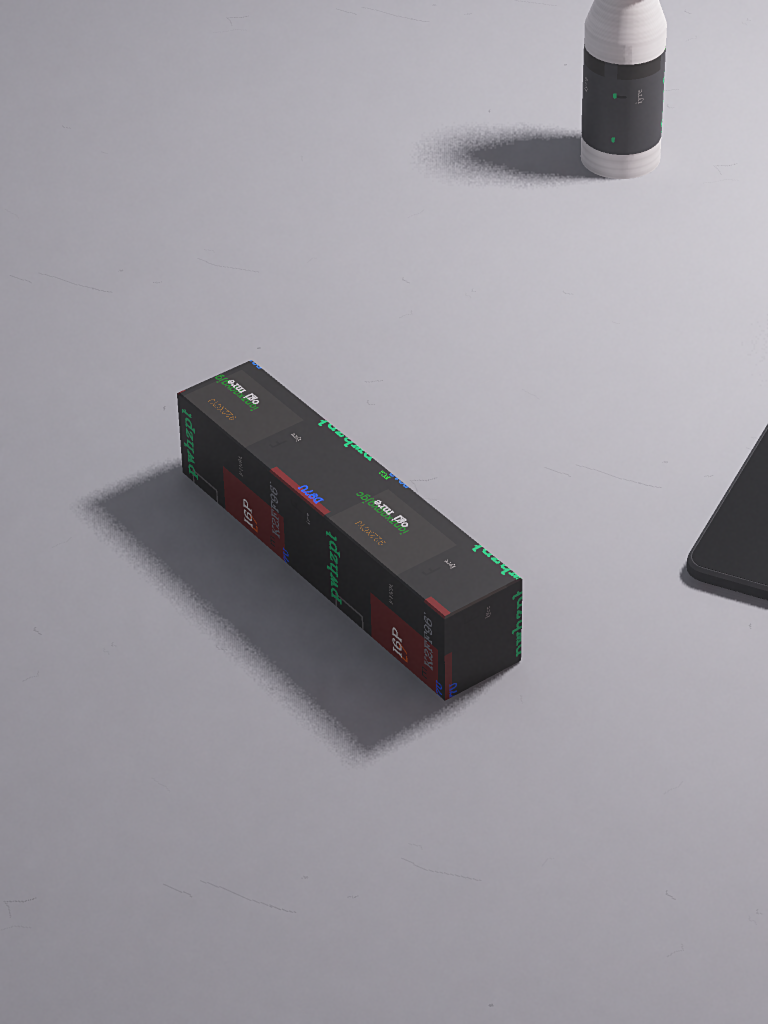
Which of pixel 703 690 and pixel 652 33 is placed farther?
pixel 652 33

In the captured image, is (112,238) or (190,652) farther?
(112,238)

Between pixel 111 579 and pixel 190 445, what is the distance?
7.9 cm

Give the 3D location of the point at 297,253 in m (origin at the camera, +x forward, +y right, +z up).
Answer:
(1.553, -0.044, 0.132)

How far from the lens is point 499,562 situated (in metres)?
1.287

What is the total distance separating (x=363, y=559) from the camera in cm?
129.9

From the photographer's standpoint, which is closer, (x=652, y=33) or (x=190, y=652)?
(x=190, y=652)

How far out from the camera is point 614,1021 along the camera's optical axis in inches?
45.30

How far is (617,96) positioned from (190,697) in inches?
17.77

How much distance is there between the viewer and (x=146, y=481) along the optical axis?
141.0cm

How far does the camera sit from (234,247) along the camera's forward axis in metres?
1.559

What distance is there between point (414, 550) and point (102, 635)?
145 millimetres

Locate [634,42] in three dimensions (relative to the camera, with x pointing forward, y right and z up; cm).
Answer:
(155.1, 12.8, 23.9)

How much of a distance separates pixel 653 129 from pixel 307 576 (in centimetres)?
37.6

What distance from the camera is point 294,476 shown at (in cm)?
133.5

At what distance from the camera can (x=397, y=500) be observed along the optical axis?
1320mm

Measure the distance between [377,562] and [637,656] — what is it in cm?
12.1

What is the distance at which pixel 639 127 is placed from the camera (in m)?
1.584

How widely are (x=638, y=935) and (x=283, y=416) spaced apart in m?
0.313

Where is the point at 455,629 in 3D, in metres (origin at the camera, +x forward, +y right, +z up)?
(1.269, 0.030, -0.049)

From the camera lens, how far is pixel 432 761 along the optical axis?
1.262 metres
